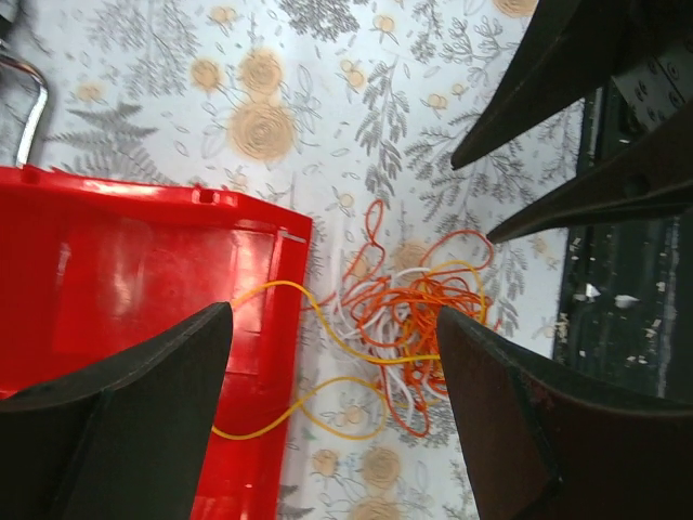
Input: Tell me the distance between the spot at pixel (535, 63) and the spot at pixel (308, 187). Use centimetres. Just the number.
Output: 17.1
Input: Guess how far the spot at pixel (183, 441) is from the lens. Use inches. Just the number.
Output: 4.1
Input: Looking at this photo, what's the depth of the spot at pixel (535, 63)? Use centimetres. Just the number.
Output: 16.2
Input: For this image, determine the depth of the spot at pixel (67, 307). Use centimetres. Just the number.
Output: 28.4
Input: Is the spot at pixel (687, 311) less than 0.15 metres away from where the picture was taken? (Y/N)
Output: N.
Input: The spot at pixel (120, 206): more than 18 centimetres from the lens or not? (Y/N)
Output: Y.
